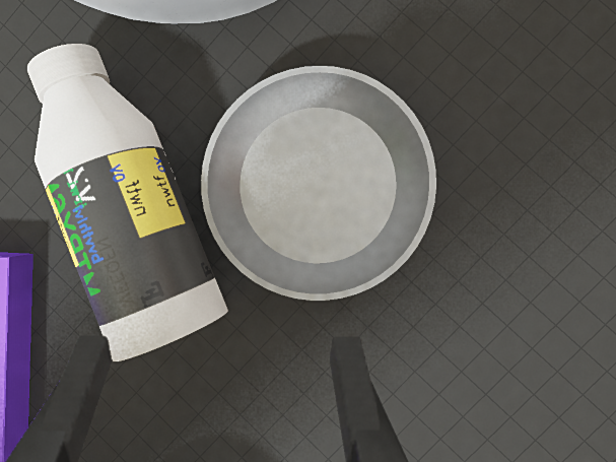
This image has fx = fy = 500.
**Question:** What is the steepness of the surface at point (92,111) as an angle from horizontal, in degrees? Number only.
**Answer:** 39

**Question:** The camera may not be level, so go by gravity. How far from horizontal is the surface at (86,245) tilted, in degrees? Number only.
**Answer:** 21

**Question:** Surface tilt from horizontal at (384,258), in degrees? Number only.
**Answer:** 55

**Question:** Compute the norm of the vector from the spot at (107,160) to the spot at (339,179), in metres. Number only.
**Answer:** 0.097

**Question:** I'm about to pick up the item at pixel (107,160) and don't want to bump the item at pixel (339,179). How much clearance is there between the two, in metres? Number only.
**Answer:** 0.006

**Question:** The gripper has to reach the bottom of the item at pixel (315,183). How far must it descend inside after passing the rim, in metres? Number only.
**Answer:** 0.016

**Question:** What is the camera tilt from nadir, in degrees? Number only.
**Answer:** 3

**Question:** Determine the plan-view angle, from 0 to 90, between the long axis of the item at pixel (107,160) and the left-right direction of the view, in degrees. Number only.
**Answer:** 68

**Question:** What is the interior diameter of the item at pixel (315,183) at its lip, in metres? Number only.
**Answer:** 0.091

